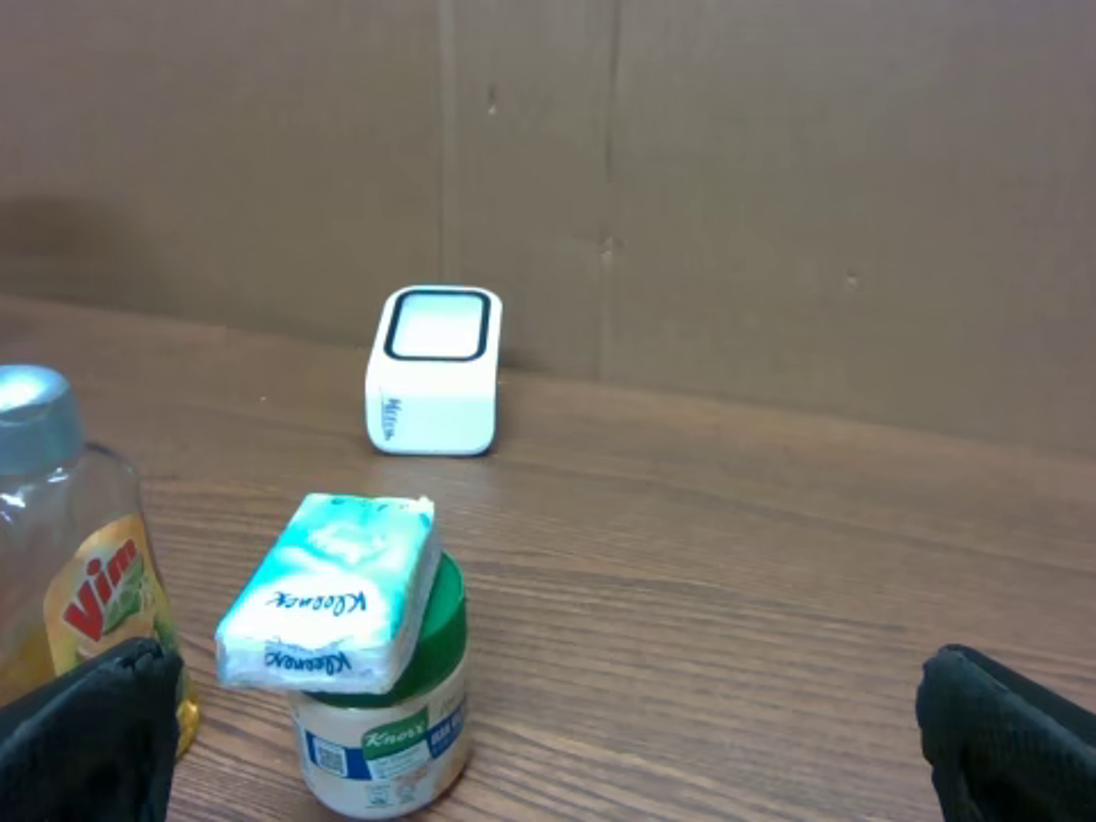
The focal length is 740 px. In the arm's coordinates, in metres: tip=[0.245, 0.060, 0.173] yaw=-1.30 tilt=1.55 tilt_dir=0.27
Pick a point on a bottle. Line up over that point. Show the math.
Bottle: pixel (58, 578)
Spot straight below the gripper: below the image
Error right in the image ≈ -0.162 m
Error up in the image ≈ 0.118 m
Image right, in the arm's axes = (cos(yaw), sin(yaw)) = (cos(-1.30), sin(-1.30)) = (0.267, -0.964)
Image up, in the arm's axes = (-sin(yaw), cos(yaw)) = (0.964, 0.267)
Move = error right · image right + error up · image up = -0.162 · (0.267, -0.964) + 0.118 · (0.964, 0.267) = (0.070, 0.188) m
New position = tip + move = (0.245, 0.060) + (0.070, 0.188) = (0.315, 0.248) m
Distance to move = √(0.070² + 0.188²) = 0.201 m
Lined up already (within 0.02 m)? 0.201 ≥ 0.02, so no
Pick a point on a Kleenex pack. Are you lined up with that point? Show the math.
Kleenex pack: pixel (323, 624)
Spot straight below the gripper: below the image
Error right in the image ≈ -0.068 m
Error up in the image ≈ 0.092 m
Image right, in the arm's axes = (cos(yaw), sin(yaw)) = (cos(-1.30), sin(-1.30)) = (0.267, -0.964)
Image up, in the arm's axes = (-sin(yaw), cos(yaw)) = (0.964, 0.267)
Move = error right · image right + error up · image up = -0.068 · (0.267, -0.964) + 0.092 · (0.964, 0.267) = (0.071, 0.090) m
New position = tip + move = (0.245, 0.060) + (0.071, 0.090) = (0.316, 0.150) m
Distance to move = √(0.071² + 0.090²) = 0.115 m
Lined up (within 0.02 m)? 0.115 ≥ 0.02, so no
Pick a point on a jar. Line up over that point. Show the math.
Jar: pixel (382, 740)
Spot straight below the gripper: below the image
Error right in the image ≈ -0.058 m
Error up in the image ≈ 0.105 m
Image right, in the arm's axes = (cos(yaw), sin(yaw)) = (cos(-1.30), sin(-1.30)) = (0.267, -0.964)
Image up, in the arm's axes = (-sin(yaw), cos(yaw)) = (0.964, 0.267)
Move = error right · image right + error up · image up = -0.058 · (0.267, -0.964) + 0.105 · (0.964, 0.267) = (0.086, 0.084) m
New position = tip + move = (0.245, 0.060) + (0.086, 0.084) = (0.331, 0.144) m
Distance to move = √(0.086² + 0.084²) = 0.120 m
Lined up already (within 0.02 m)? 0.120 ≥ 0.02, so no
